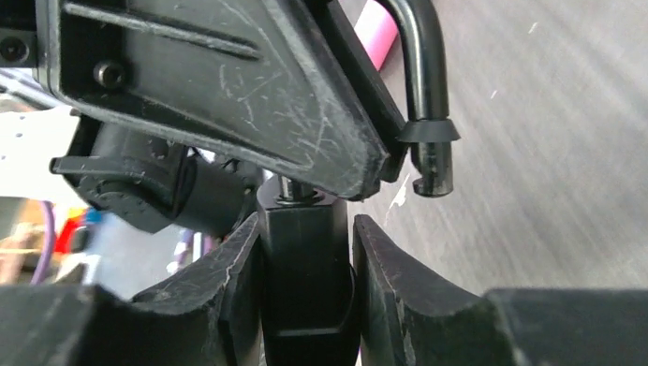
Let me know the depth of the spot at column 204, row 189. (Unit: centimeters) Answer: about 33.4 cm
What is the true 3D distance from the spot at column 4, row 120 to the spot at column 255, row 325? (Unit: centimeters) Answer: about 29.1 cm
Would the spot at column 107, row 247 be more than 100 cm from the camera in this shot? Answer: no
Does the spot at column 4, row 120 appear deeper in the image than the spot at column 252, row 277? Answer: yes
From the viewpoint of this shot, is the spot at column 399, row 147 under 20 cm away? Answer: yes
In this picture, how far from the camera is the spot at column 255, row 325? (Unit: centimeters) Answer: about 11.1 cm
